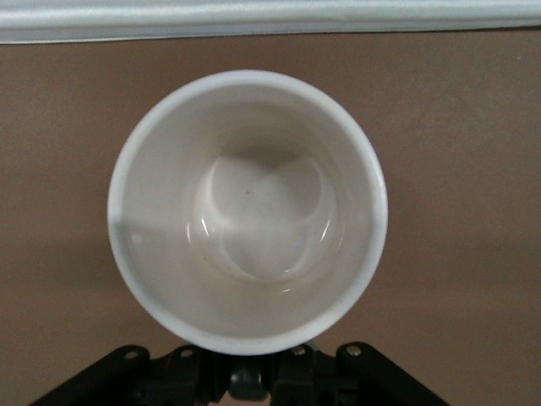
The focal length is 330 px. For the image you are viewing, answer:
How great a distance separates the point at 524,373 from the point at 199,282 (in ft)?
0.73

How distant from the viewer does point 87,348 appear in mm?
236

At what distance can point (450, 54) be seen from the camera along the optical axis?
0.20 m

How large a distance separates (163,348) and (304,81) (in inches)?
8.15

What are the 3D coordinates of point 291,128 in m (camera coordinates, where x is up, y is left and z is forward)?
(0.037, -0.009, 0.161)

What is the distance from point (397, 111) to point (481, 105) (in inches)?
2.06

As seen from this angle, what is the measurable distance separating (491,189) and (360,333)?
0.416 ft

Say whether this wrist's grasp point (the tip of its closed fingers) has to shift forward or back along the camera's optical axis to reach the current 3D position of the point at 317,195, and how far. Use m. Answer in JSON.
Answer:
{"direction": "forward", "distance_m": 0.021}

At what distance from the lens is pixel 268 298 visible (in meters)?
0.17

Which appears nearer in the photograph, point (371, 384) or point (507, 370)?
point (371, 384)

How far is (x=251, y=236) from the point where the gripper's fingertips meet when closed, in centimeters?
4.8

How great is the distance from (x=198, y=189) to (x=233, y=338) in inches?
3.69

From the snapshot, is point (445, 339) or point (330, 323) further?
point (445, 339)

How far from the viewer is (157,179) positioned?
0.14 meters

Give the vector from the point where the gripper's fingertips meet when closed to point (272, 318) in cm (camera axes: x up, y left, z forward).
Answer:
(1.3, -1.1, -3.0)

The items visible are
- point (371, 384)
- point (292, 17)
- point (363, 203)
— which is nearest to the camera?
point (371, 384)

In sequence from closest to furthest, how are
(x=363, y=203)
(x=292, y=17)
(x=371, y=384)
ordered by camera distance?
(x=371, y=384) < (x=363, y=203) < (x=292, y=17)

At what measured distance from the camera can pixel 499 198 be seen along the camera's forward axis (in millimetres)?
208

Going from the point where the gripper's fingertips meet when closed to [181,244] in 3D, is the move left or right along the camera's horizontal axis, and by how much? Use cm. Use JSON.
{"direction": "left", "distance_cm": 3.5}

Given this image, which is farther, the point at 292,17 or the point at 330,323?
the point at 292,17

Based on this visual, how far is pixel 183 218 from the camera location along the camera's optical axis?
0.17 metres

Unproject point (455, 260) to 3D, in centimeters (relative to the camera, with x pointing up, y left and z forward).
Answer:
(-3.6, -12.0, 21.3)

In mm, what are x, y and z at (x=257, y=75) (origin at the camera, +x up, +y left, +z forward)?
(50, 6, 126)

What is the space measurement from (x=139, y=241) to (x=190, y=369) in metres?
0.05

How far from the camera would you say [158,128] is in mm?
126

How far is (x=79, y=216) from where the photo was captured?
0.757 feet

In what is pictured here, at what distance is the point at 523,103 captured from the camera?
0.20m
